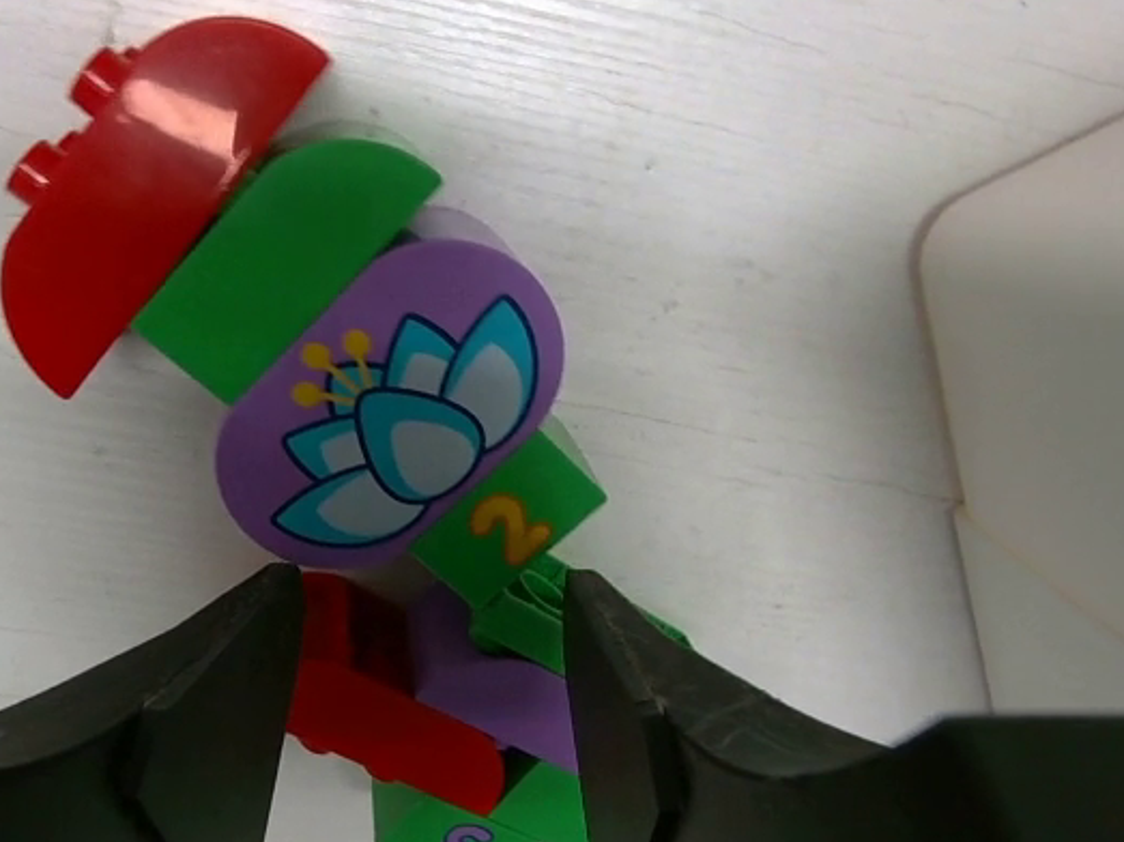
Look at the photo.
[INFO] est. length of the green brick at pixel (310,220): 44 millimeters.
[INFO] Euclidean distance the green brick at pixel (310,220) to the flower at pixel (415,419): 34 millimeters.
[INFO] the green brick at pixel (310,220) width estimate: 19 millimeters.
